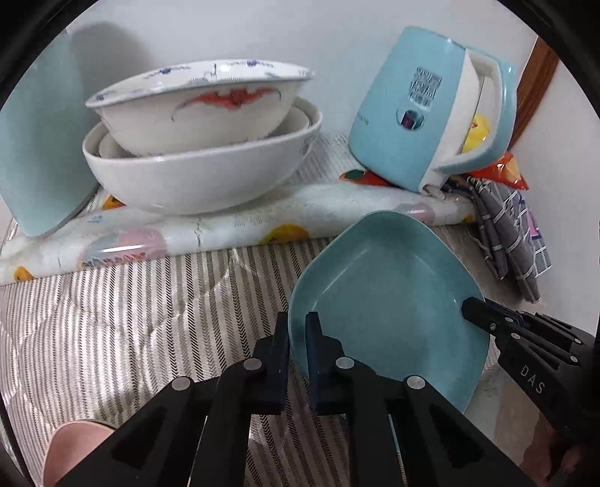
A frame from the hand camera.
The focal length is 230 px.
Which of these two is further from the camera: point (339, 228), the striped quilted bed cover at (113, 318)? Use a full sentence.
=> When point (339, 228) and the striped quilted bed cover at (113, 318) are compared by camera distance, the farther is point (339, 228).
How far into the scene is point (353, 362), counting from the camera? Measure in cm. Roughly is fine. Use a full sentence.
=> The camera is separated from point (353, 362) by 8 centimetres.
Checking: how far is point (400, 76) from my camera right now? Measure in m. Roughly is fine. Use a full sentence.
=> Measured from the camera, point (400, 76) is 0.16 metres away.
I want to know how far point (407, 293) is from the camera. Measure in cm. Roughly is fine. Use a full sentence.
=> The range from the camera to point (407, 293) is 16 centimetres.
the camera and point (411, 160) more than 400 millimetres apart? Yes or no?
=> no
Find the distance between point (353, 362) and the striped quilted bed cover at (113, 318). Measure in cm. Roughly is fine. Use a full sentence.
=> distance from point (353, 362) to the striped quilted bed cover at (113, 318) is roughly 15 centimetres
